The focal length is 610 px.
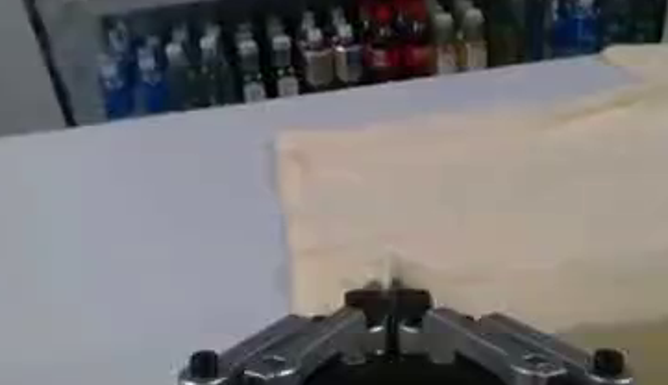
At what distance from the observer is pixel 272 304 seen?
34.5cm

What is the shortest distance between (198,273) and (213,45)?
0.975 meters

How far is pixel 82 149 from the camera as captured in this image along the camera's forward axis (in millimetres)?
515

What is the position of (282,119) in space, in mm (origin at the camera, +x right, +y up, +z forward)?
(-44, 63, 526)

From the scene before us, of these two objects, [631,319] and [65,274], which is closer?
[631,319]

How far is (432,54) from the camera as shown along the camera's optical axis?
1334mm

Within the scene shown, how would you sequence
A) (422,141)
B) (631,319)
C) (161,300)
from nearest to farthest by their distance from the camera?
(631,319)
(161,300)
(422,141)

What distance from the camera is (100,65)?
1286 mm

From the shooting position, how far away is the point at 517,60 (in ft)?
4.288

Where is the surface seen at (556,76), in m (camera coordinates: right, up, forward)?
(0.202, 0.105, 0.543)

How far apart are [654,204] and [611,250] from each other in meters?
0.059

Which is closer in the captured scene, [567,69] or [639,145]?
[639,145]

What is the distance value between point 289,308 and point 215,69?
102.0cm

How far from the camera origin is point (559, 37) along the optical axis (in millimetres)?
1343

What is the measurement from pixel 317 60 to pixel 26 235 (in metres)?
0.945

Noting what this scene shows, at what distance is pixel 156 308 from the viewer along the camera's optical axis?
1.157 ft

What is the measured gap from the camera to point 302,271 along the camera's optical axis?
0.365m

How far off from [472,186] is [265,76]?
0.988 meters

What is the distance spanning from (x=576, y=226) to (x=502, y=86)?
20.3 centimetres

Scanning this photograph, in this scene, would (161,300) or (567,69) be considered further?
(567,69)

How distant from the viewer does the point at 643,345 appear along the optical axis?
297 mm

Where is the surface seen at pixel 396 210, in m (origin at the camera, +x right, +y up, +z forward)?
(0.042, -0.011, 0.405)

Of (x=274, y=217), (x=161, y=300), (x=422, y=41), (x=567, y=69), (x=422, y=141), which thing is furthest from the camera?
(x=422, y=41)
